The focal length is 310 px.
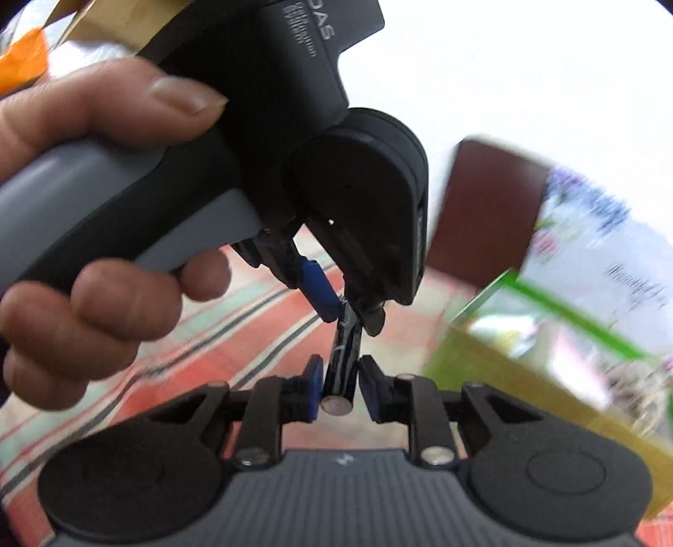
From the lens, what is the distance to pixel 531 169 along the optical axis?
41.7 centimetres

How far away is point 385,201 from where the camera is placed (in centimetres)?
9.7

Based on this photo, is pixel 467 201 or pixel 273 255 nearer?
pixel 273 255

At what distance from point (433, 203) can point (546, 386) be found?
1.339 ft

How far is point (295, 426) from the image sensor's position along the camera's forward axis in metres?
0.179

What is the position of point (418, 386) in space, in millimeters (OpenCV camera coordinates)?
(22, 29, 90)

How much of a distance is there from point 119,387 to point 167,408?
13.4 cm

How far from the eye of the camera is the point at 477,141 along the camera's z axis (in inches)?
17.50

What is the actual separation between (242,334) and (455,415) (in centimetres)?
20.3

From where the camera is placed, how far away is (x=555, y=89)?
1.192 feet

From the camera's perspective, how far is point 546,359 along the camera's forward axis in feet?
0.606

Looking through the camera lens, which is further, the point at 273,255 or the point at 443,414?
the point at 273,255

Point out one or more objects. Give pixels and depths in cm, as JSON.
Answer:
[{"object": "green box", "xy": [484, 370], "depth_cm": 20.0}]

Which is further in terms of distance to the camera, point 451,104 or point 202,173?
point 451,104

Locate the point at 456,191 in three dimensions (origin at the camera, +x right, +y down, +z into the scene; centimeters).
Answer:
(18.7, -16.6, 48.3)

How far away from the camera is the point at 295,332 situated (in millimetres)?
271

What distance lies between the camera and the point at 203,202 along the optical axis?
0.234 ft

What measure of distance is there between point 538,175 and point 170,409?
54.5 cm
